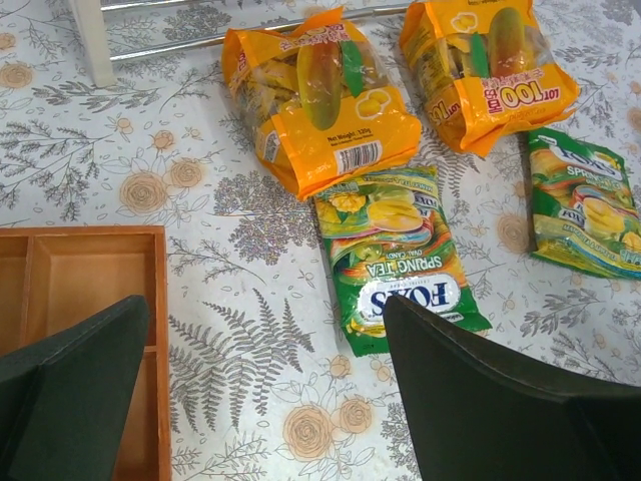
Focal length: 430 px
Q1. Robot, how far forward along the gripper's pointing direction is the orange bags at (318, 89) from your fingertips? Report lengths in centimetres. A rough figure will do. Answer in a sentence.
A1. Counting only the direction the gripper points, the orange bags at (318, 89) are ahead of the jaw tips by 25 centimeters.

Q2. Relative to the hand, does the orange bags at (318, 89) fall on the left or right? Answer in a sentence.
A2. Relative to the end effector, the orange bags at (318, 89) falls on the right.

